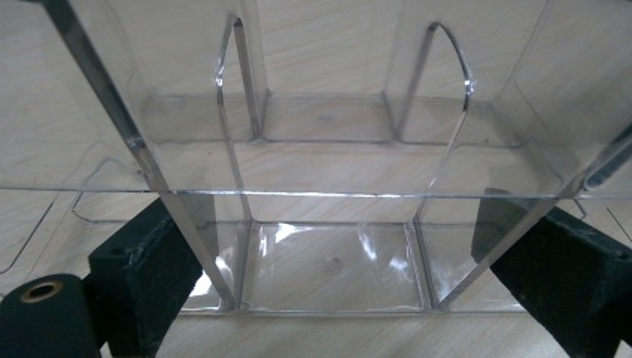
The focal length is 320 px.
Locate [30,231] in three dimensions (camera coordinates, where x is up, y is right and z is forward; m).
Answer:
(-0.025, -0.137, 0.154)

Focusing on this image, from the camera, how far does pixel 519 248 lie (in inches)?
3.22

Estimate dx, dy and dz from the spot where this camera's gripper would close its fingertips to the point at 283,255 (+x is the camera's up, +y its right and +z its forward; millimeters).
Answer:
(-27, -24, 31)

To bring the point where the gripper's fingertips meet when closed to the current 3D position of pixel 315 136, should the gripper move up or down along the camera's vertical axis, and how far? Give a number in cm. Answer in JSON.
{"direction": "up", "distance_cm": 3.4}

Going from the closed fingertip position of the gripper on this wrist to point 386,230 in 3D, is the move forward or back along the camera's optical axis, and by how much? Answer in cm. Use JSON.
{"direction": "forward", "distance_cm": 4.1}

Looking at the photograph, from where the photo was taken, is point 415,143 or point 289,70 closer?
point 415,143

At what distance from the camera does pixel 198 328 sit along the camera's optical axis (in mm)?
124

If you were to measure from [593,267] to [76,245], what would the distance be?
18.8 centimetres

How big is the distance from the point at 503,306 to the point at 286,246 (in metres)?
0.094

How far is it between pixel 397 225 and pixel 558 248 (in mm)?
87

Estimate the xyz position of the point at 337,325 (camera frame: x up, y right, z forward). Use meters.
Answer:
(-0.057, 0.008, 0.126)

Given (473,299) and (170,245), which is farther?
(473,299)

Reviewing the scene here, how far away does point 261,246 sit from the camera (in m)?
0.145

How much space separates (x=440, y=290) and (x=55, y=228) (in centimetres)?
17.8

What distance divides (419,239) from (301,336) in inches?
2.66

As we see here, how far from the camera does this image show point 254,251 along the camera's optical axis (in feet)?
0.469

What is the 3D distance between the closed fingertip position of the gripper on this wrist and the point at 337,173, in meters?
0.068

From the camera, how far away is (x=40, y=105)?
216mm

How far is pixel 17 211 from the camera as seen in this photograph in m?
0.161

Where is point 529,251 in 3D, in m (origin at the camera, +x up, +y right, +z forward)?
(-0.018, 0.052, 0.079)

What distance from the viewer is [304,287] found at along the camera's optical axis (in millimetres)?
134

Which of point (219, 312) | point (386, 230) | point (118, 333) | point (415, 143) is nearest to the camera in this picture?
point (118, 333)

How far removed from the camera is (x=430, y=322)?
0.127m

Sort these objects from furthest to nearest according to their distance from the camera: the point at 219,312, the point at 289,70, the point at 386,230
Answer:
the point at 289,70, the point at 386,230, the point at 219,312

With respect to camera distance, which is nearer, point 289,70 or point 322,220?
point 322,220

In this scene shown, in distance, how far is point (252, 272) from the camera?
0.447 feet

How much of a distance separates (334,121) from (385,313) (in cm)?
12.2
